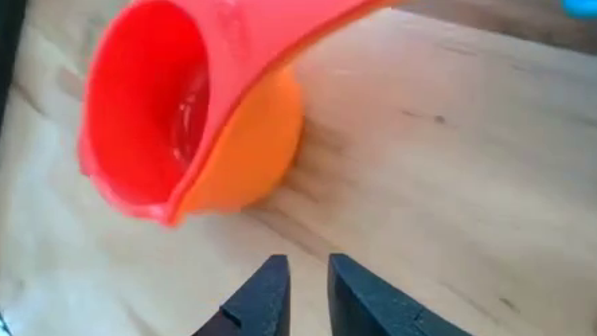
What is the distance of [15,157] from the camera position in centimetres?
35.9

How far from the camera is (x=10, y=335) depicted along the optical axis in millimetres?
346

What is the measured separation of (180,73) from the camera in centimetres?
18.8

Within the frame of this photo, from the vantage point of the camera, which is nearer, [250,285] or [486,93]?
[250,285]

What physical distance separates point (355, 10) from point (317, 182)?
7.5 centimetres

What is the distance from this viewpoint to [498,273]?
13.7cm

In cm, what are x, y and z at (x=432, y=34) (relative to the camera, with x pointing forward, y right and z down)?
(15.6, 4.6, -4.6)

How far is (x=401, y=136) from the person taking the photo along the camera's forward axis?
159 millimetres

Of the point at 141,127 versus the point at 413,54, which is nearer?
the point at 413,54

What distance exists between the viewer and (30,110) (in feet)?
1.13

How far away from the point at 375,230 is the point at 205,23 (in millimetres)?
92

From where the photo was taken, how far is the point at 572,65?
0.13m

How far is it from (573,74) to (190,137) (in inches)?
5.73

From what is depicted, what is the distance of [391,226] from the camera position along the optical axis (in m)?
0.16

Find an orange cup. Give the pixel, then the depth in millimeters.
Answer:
(261, 156), 160 millimeters

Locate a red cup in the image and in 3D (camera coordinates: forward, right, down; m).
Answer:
[168,102], at (0.195, -0.058, -0.029)

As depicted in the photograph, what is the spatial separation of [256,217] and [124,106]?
0.07 meters

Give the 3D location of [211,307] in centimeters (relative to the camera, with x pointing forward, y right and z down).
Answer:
(20.8, -4.3, 6.8)

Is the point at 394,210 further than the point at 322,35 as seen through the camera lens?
Yes
